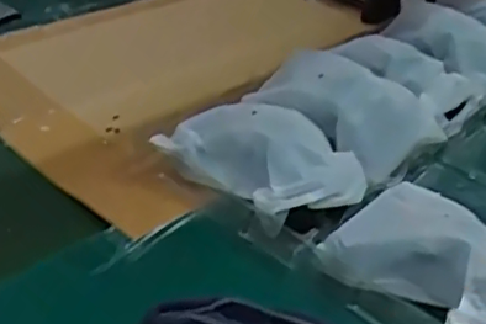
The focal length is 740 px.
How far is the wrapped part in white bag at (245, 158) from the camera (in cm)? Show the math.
Edges: (185, 120), (362, 198)
True span ≈ 15.7 cm
Span in pixels = sqrt((362 - 185)^2 + (198 - 120)^2) = 193 px
Distance from the camera = focal length * true span / span in pixels = 740 * 15.7 / 193 = 60.2 cm
